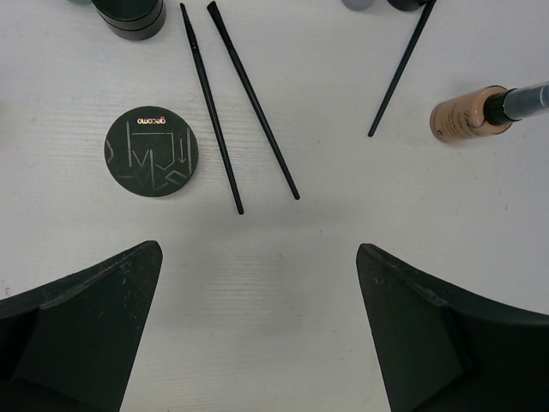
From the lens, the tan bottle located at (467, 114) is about 24.9cm away.
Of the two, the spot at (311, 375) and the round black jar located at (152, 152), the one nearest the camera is the round black jar located at (152, 152).
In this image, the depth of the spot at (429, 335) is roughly 8.4cm.
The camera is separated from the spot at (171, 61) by 24.8cm.
